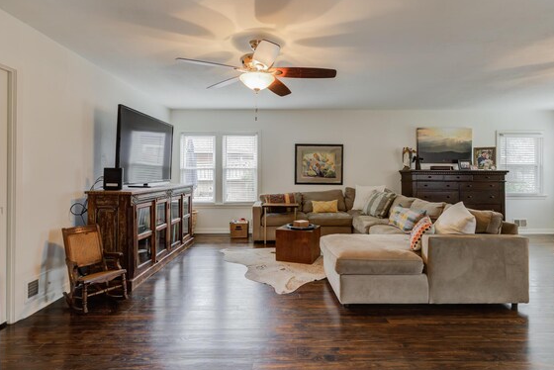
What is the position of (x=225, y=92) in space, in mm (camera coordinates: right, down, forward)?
(-849, -1518, 5120)

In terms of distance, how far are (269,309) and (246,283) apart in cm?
73

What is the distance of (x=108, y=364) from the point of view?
7.15 feet

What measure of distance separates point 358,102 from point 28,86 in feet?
16.2

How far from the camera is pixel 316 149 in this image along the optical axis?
671 cm

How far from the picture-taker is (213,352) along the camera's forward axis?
7.61 feet

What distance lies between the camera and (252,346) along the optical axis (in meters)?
2.40

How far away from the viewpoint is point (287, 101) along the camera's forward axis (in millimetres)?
5810

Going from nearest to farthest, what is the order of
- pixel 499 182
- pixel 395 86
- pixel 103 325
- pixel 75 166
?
pixel 103 325 < pixel 75 166 < pixel 395 86 < pixel 499 182

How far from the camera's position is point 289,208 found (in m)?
6.04

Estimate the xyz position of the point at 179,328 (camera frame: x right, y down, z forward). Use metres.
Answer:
(-0.81, 1.19, 2.67)

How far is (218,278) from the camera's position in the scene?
3898mm

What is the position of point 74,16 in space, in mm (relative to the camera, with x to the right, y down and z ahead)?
(-1689, -1410, 2589)

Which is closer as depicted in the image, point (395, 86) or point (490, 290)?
point (490, 290)

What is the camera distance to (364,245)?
10.8 feet

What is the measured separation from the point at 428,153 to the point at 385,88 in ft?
7.95

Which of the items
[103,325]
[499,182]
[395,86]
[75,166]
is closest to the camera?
[103,325]

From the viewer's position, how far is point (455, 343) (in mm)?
2467

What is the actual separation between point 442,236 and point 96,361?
119 inches

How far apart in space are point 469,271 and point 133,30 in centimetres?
385

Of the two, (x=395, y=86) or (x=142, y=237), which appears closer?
(x=142, y=237)

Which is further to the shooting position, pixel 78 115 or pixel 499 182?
pixel 499 182

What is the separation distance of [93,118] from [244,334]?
3.09m
